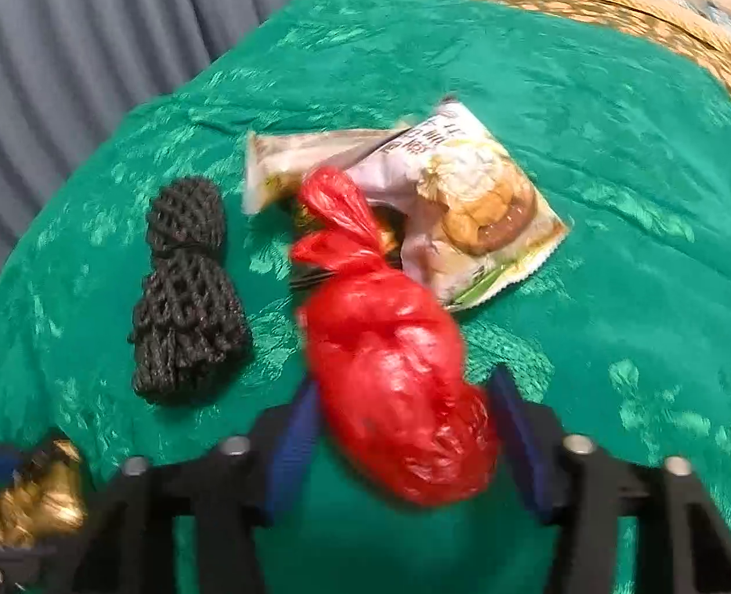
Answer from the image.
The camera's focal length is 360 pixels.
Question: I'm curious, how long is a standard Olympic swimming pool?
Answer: A standard Olympic swimming pool is 50 metres long.

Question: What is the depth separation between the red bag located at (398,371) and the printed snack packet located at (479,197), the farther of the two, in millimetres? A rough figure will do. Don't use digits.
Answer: thirty-one millimetres

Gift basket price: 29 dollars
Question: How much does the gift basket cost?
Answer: The gift basket costs 29 dollars.

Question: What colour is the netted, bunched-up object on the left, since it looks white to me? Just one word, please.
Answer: Black

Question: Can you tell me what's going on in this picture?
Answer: A gripper with dark jaws is positioned around a shiny, knotted plastic bundle on a patterned cloth. Some packaged snacks lie just behind it, and a dark netted object sits off to the left. Grey folded fabric shows in the upper left corner.

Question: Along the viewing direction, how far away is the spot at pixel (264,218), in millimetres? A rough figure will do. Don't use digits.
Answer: one hundred eighty-nine millimetres

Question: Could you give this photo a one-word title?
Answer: Grasping

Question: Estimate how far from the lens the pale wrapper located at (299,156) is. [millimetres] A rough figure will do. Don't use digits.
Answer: one hundred forty-eight millimetres

